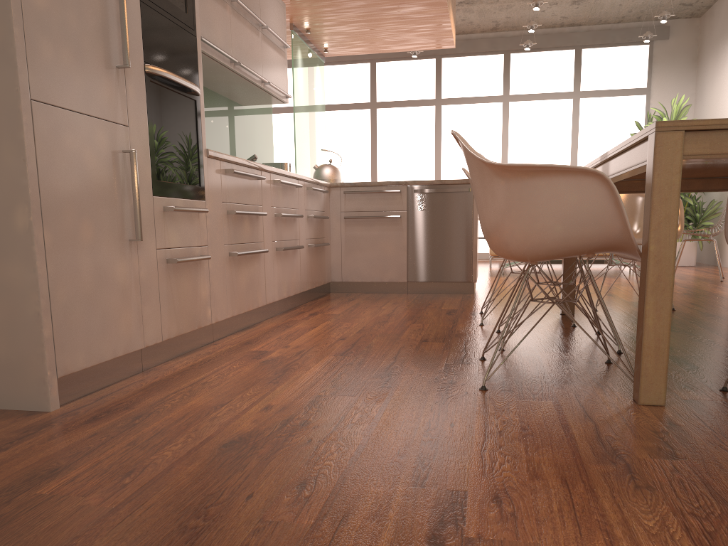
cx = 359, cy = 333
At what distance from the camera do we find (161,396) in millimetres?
2037

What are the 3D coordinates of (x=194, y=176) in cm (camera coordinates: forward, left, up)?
(277, 73, 69)

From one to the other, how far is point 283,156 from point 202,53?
686 cm

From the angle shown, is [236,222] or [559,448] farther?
[236,222]

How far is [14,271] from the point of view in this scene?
1.82 metres

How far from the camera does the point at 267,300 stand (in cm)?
372

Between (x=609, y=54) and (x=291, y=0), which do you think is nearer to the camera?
(x=291, y=0)

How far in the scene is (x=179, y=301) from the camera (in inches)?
104

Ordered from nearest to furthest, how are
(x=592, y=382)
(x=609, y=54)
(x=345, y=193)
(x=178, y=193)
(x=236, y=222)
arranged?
(x=592, y=382) < (x=178, y=193) < (x=236, y=222) < (x=345, y=193) < (x=609, y=54)

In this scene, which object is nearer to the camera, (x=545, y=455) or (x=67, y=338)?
(x=545, y=455)

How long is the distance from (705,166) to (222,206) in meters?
2.23

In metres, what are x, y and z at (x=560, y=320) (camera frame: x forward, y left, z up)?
(3.54, -1.14, 0.07)

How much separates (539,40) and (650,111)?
6.30 feet

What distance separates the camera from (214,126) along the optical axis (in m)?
4.59

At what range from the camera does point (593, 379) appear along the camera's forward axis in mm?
2180

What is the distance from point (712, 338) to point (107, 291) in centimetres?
265

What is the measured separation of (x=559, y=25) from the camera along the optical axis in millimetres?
9127

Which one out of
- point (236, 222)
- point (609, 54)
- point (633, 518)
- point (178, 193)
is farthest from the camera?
point (609, 54)

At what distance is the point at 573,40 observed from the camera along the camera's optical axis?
9.16 metres

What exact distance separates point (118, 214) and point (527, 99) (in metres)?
8.58

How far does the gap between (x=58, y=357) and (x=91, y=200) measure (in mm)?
530

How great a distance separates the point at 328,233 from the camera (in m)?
5.10

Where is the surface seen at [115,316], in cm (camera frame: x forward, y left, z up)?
(219, 85, 6)
